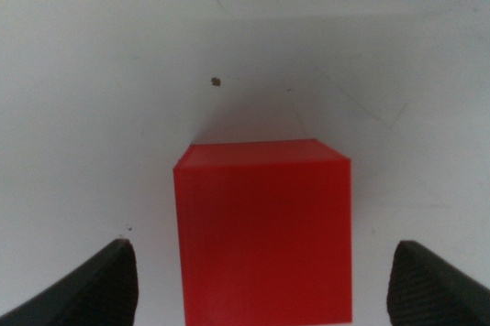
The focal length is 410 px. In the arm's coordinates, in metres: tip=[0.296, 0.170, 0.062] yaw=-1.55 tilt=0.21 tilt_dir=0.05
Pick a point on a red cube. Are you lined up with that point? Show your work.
Red cube: at (264, 196)
Spot straight below the gripper: (262, 274)
Gap right in the image ≈ 0.000 m
Gap up in the image ≈ 0.022 m
Image right, in the arm's axes = (cos(yaw), sin(yaw)) = (cos(-1.55), sin(-1.55)) = (0.021, -1.000)
Image up, in the arm's axes = (-sin(yaw), cos(yaw)) = (1.000, 0.021)
Move = gap right × image right + gap up × image up = 0.000 × (0.021, -1.000) + 0.022 × (1.000, 0.021) = (0.022, 0.000) m
Goal = tip + move = (0.296, 0.170) + (0.022, 0.000) = (0.318, 0.170) m
Distance to move = √(0.022² + 0.000²) = 0.022 m
Lined up (within 0.02 m)? 0.022 ≥ 0.02, so no
